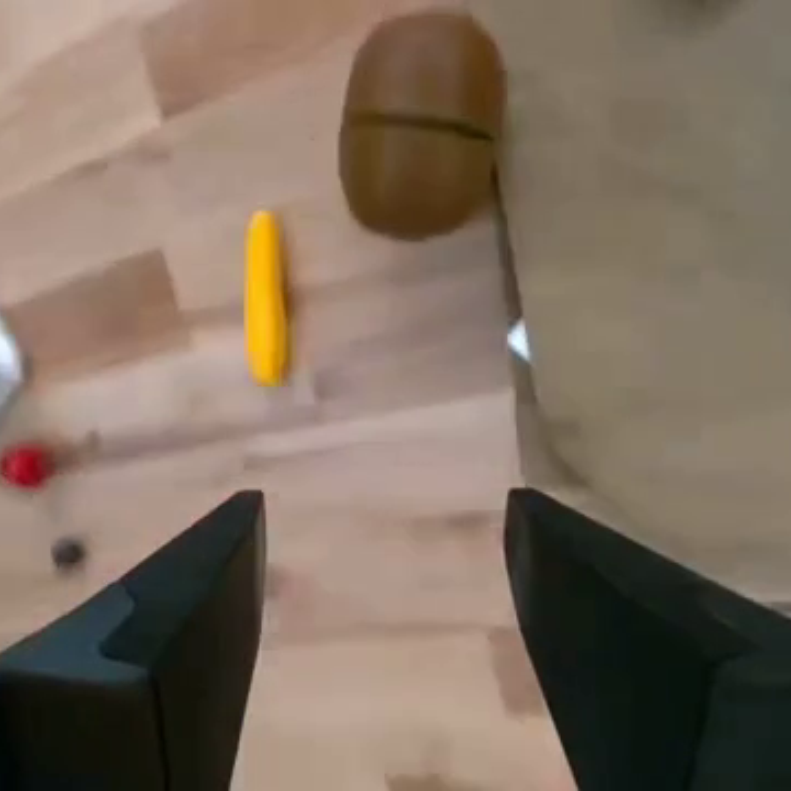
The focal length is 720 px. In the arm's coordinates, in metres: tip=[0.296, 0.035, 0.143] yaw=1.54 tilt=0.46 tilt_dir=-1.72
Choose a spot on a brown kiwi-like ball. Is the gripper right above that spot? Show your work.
Brown kiwi-like ball: at (425, 102)
Going straight down, the gripper lands at: (557, 334)
Gap right in the image ≈ -0.035 m
Gap up in the image ≈ 0.069 m
Image right, in the arm's axes = (cos(yaw), sin(yaw)) = (cos(1.54), sin(1.54)) = (0.031, 1.000)
Image up, in the arm's axes = (-sin(yaw), cos(yaw)) = (-1.000, 0.031)
Move = gap right * image right + gap up * image up = -0.035 * (0.031, 1.000) + 0.069 * (-1.000, 0.031) = (-0.070, -0.033) m
New position = tip + move = (0.296, 0.035) + (-0.070, -0.033) = (0.226, 0.002) m
Distance to move = sqrt((-0.070)^2 + (-0.033)^2) = 0.077 m
Lined up (within 0.02 m)? 0.077 >= 0.02, so no
